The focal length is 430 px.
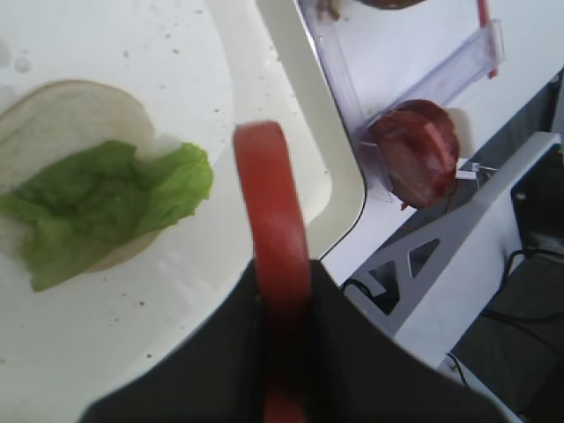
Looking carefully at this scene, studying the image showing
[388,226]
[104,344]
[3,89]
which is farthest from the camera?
[388,226]

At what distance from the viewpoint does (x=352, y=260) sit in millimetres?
343

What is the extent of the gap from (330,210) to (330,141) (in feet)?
0.17

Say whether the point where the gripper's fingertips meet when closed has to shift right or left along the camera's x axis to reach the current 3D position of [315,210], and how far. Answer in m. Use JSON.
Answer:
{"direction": "right", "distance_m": 0.022}

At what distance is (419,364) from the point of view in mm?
68

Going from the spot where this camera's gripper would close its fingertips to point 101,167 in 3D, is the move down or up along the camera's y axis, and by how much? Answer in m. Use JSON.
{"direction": "up", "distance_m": 0.038}

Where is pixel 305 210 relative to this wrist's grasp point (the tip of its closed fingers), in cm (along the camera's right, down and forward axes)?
(1.4, -1.5, 17.7)

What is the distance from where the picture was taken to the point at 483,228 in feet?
1.37

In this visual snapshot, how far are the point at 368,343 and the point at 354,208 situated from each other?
0.22 metres

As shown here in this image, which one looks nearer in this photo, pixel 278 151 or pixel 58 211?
pixel 278 151

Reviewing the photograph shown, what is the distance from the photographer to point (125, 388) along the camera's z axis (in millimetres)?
62

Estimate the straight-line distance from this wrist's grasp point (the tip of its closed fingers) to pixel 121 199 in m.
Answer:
0.11

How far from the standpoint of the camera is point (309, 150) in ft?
0.94

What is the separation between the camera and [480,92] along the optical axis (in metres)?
0.38

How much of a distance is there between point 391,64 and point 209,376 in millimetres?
288

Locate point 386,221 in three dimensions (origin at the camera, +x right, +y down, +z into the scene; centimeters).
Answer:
(8.5, 2.5, 35.5)

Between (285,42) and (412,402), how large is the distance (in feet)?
0.72

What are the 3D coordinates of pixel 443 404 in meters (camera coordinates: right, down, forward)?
(0.020, 0.027, 0.055)

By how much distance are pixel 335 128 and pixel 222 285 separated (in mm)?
122

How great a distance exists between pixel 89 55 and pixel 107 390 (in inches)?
7.18

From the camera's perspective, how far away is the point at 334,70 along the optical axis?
9.90 inches

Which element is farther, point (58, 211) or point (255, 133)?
point (58, 211)

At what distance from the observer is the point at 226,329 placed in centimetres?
8.1

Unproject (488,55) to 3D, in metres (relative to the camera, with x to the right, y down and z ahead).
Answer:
(0.174, -0.114, 0.368)

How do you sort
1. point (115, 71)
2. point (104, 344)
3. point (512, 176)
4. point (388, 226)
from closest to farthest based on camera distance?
1. point (115, 71)
2. point (104, 344)
3. point (388, 226)
4. point (512, 176)

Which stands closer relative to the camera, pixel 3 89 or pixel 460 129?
pixel 3 89

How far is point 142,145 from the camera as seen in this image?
209 millimetres
